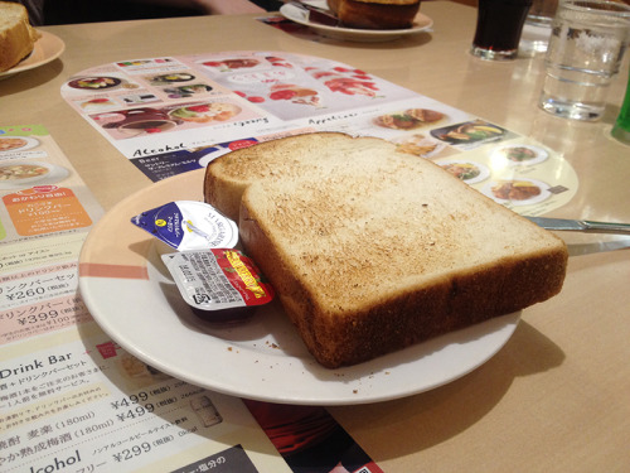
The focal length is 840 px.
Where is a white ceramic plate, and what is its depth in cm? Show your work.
Pixel: (246, 343)
Edge pixels: (80, 275), (465, 373)
Size in the image = sqrt((465 - 80)^2 + (373 - 275)^2) = 397 px
Actual size: about 14.4 cm
Depth = focal length * actual size / size in the image = 840 * 14.4 / 397 = 30.5 cm
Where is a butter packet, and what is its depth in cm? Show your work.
Pixel: (189, 226)
Edge pixels: (132, 217), (237, 233)
Size in the image = sqrt((237 - 132)^2 + (233 - 217)^2) = 106 px
Actual size: about 4.5 cm
Depth = focal length * actual size / size in the image = 840 * 4.5 / 106 = 35.7 cm
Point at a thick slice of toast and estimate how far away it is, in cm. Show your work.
Pixel: (378, 242)
Edge pixels: (207, 192), (555, 293)
Size in the image = sqrt((555 - 207)^2 + (293 - 192)^2) = 362 px
Actual size: about 14.6 cm
Depth = focal length * actual size / size in the image = 840 * 14.6 / 362 = 33.9 cm
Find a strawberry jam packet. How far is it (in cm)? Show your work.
Pixel: (218, 283)
Edge pixels: (161, 257), (269, 302)
Size in the image = sqrt((269 - 161)^2 + (302 - 257)^2) = 117 px
Actual size: about 4.5 cm
Depth = focal length * actual size / size in the image = 840 * 4.5 / 117 = 32.3 cm
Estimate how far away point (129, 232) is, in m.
0.355
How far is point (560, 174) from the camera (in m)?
0.483
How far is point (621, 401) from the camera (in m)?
0.316
